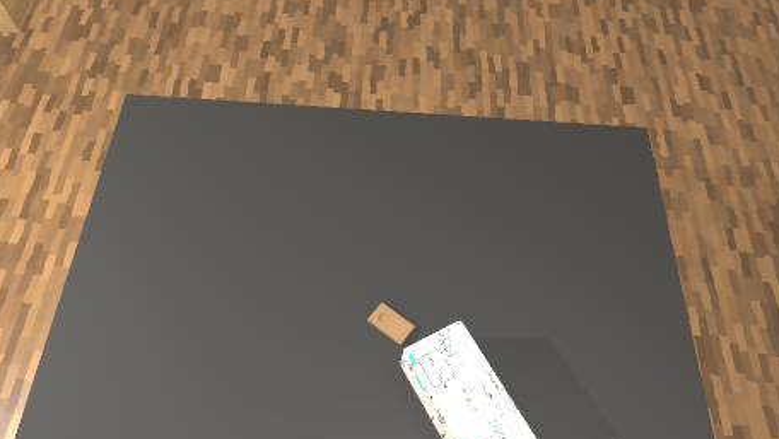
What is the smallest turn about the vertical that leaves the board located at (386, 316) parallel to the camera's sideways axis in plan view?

Approx. 37°.

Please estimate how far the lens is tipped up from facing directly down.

Approx. 31°.

